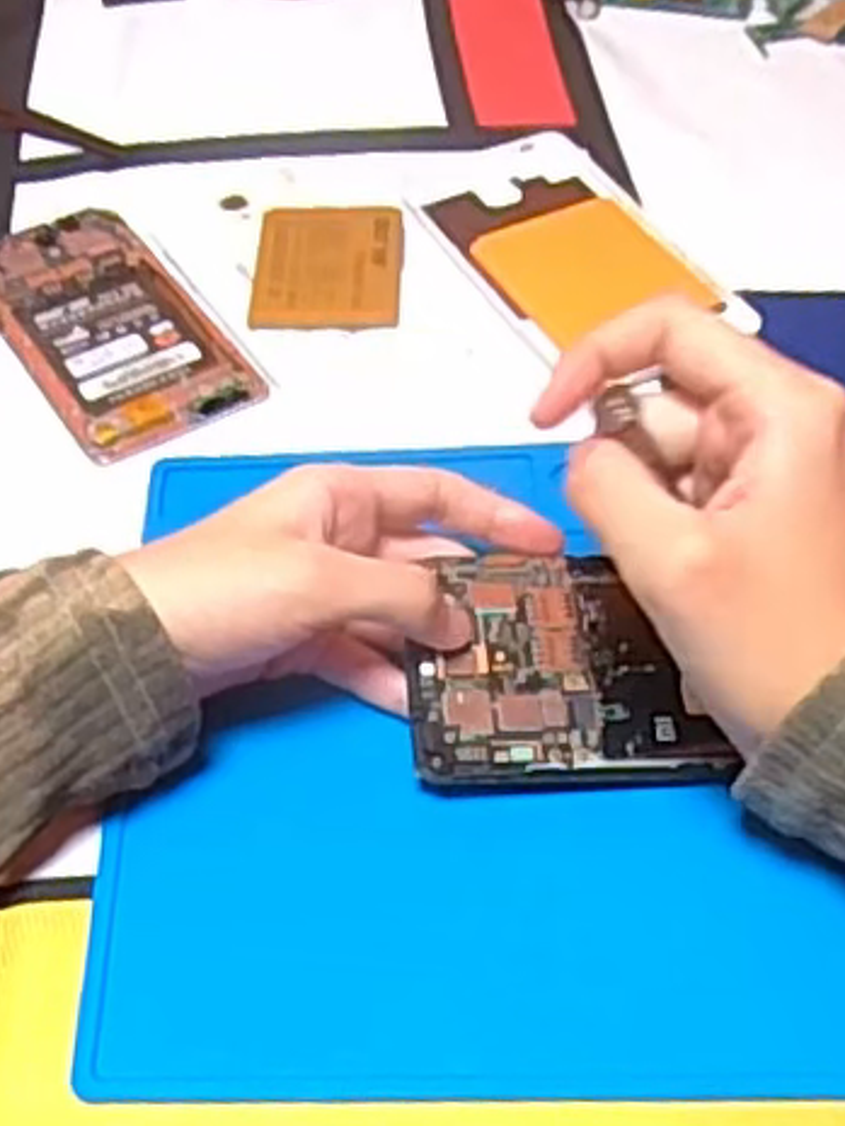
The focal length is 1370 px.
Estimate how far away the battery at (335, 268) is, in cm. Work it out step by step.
Edges: (252, 271), (402, 270)
True size ≈ 5.7 cm
Size in pixels = √((402 - 252)² + (271 - 270)²) = 150 px
Depth = focal length × true size / size in pixels = 1370 × 5.7 / 150 = 52.1 cm
